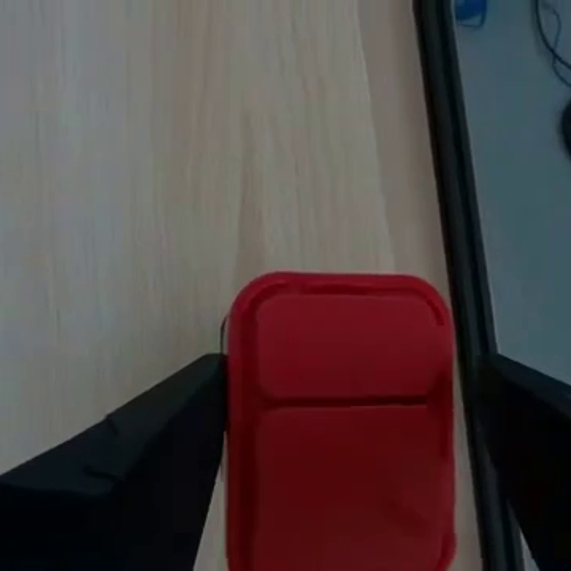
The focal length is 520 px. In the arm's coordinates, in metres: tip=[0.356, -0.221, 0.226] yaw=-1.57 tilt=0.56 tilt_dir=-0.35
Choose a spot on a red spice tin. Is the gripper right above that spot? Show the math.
Red spice tin: at (338, 414)
Going straight down, the gripper lands at: (353, 373)
Error right in the image ≈ -0.004 m
Error up in the image ≈ -0.008 m
Image right, in the arm's axes = (cos(yaw), sin(yaw)) = (cos(-1.57), sin(-1.57)) = (0.001, -1.000)
Image up, in the arm's axes = (-sin(yaw), cos(yaw)) = (1.000, 0.001)
Move = error right · image right + error up · image up = -0.004 · (0.001, -1.000) + (-0.008) · (1.000, 0.001) = (-0.008, 0.004) m
Target = tip + move = (0.356, -0.221) + (-0.008, 0.004) = (0.348, -0.217) m
Length of the move = √((-0.008)² + 0.004²) = 0.009 m
Lined up (within 0.02 m)? 0.009 < 0.02, so yes
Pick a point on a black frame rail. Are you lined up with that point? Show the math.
Black frame rail: at (467, 238)
Going straight down, the gripper lands at: (353, 373)
Error right in the image ≈ 0.139 m
Error up in the image ≈ 0.087 m
Image right, in the arm's axes = (cos(yaw), sin(yaw)) = (cos(-1.57), sin(-1.57)) = (0.001, -1.000)
Image up, in the arm's axes = (-sin(yaw), cos(yaw)) = (1.000, 0.001)
Move = error right · image right + error up · image up = 0.139 · (0.001, -1.000) + 0.087 · (1.000, 0.001) = (0.087, -0.139) m
Target = tip + move = (0.356, -0.221) + (0.087, -0.139) = (0.443, -0.360) m
Length of the move = √(0.087² + (-0.139)²) = 0.164 m
Lined up (within 0.02 m)? 0.164 ≥ 0.02, so no
